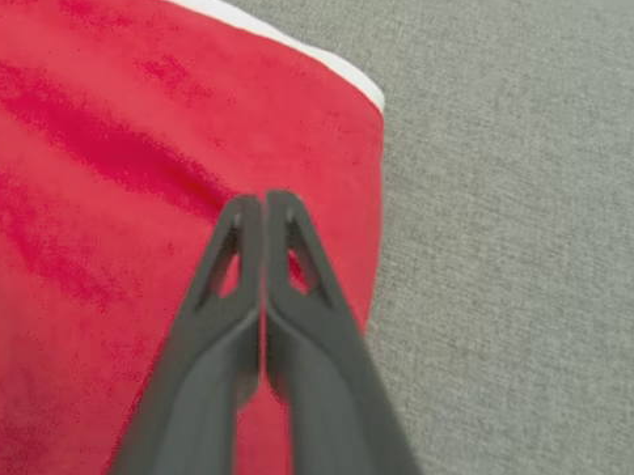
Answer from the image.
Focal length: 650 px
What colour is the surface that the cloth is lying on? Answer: Grey
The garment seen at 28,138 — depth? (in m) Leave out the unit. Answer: 0.156
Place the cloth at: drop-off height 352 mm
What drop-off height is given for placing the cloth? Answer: The drop-off height given is 352 mm.
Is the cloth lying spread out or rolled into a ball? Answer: The cloth is lying spread out on the surface.
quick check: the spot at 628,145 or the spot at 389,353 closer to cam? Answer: spot at 389,353
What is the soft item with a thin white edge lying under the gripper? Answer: A piece of red fabric
